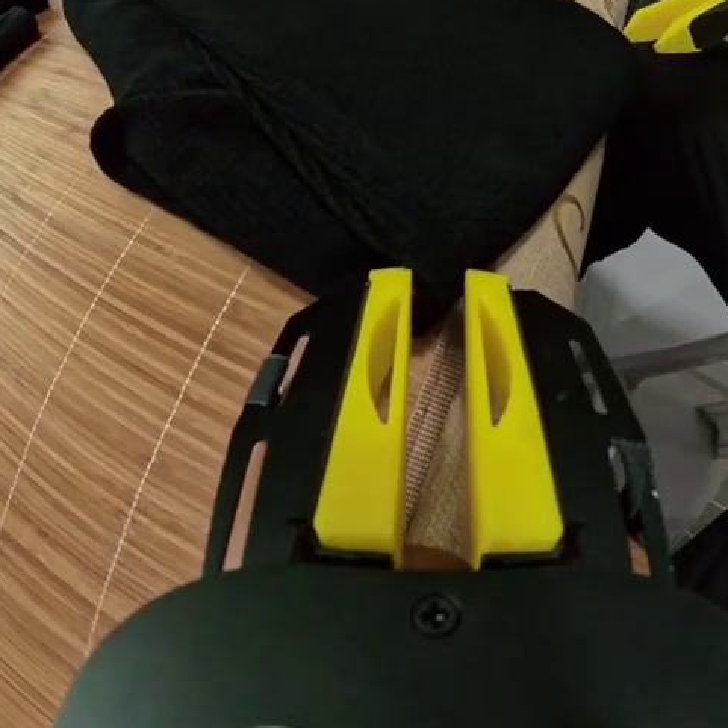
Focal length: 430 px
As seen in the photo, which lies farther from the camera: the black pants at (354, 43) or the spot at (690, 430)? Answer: spot at (690, 430)
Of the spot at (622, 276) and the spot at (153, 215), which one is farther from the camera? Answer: spot at (622, 276)
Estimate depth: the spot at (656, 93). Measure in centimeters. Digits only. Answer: 37.3
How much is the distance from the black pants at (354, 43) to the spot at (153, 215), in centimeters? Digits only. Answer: 20.0
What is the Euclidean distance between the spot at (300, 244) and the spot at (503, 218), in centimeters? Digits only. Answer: 12.7
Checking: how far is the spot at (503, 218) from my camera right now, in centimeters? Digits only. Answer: 24.5
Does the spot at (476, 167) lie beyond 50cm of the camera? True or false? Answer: false
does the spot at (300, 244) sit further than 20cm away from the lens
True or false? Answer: true
